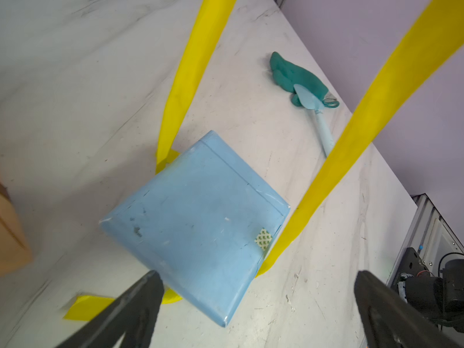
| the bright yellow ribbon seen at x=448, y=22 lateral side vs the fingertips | right |
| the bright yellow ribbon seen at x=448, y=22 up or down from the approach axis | up |
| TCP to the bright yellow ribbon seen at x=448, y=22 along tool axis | 0.6 in |
